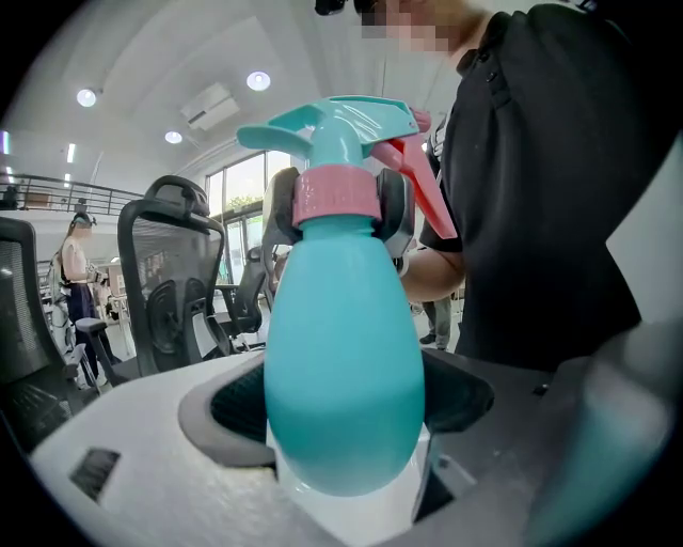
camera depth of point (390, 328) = 2.8 inches
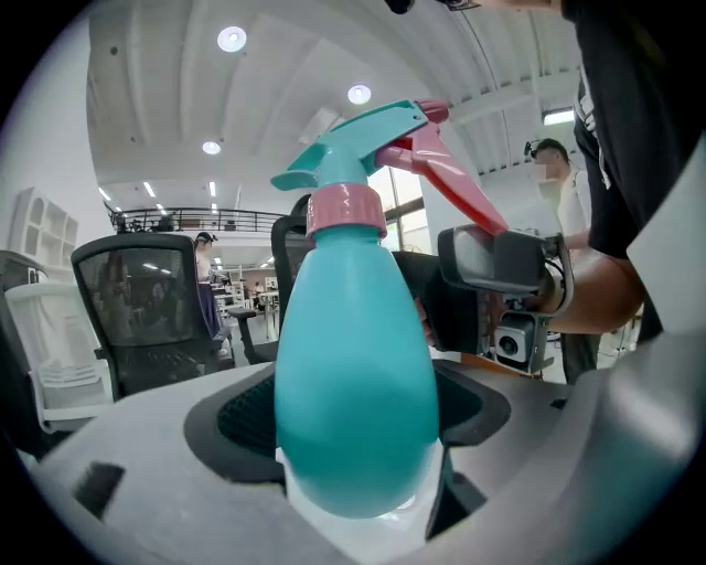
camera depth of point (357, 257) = 3.2 inches
